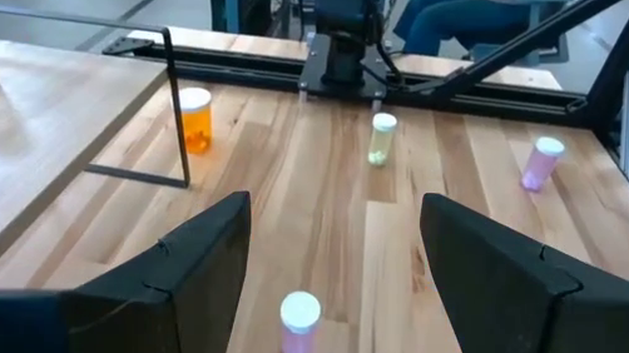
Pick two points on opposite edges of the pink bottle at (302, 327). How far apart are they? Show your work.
Physical size ≈ 2.1 cm
Edge pixels: (282, 327), (315, 327)
Apparent size = 315 - 282 = 33 px
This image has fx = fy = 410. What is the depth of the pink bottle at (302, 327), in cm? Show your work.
Depth = focal length · physical size / apparent size = 410 · 2.1 / 33 = 26.1 cm
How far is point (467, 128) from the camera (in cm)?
55.5
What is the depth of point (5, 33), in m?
2.500
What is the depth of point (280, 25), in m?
2.670
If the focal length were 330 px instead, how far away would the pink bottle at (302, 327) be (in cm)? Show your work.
Depth = focal length · physical size / apparent size = 330 · 2.1 / 33 = 21.0 cm
